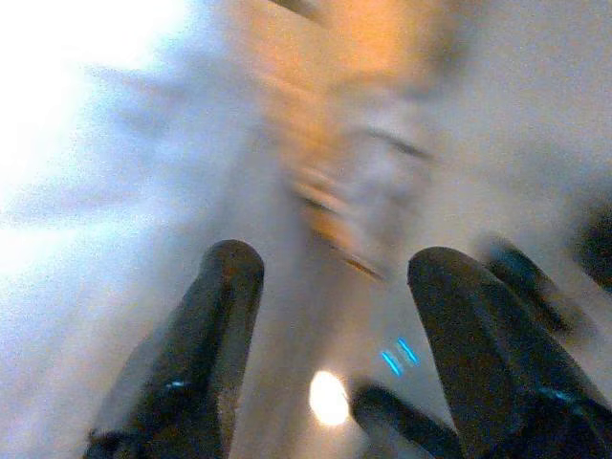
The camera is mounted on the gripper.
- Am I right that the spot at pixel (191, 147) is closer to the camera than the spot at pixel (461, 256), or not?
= no
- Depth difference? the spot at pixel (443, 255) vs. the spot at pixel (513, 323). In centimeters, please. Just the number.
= 2.9
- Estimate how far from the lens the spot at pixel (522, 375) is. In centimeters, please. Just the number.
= 6.0
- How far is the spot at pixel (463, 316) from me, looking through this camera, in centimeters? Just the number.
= 7.5
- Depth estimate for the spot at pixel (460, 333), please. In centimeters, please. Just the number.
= 7.6
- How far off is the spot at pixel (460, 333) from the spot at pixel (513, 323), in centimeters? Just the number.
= 1.2
